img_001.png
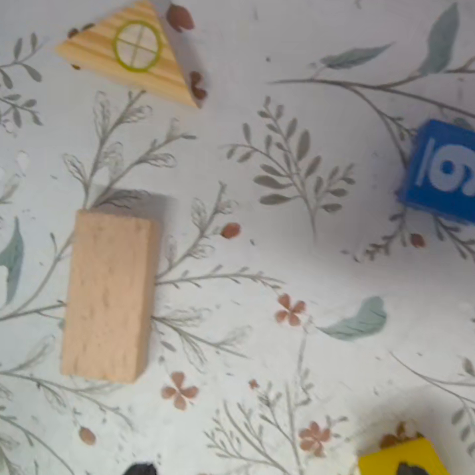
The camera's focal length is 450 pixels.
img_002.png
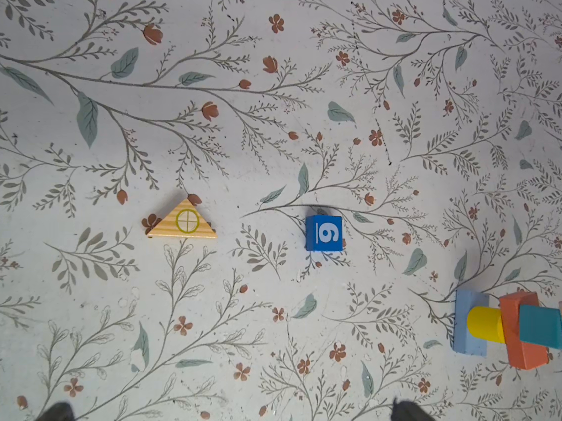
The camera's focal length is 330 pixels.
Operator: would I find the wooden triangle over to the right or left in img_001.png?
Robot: left
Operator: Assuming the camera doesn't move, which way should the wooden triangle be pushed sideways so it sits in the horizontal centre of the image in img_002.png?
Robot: right
